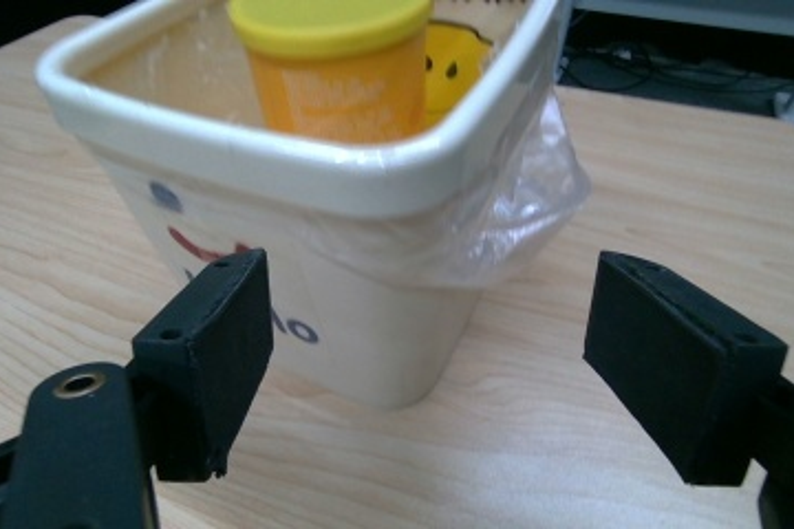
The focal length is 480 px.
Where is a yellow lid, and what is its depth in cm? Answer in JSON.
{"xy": [287, 27], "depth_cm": 14.6}
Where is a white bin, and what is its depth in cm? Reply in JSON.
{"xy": [226, 184], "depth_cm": 13.8}
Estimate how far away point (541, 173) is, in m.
0.201
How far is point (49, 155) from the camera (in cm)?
39.2
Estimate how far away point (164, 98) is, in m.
0.211
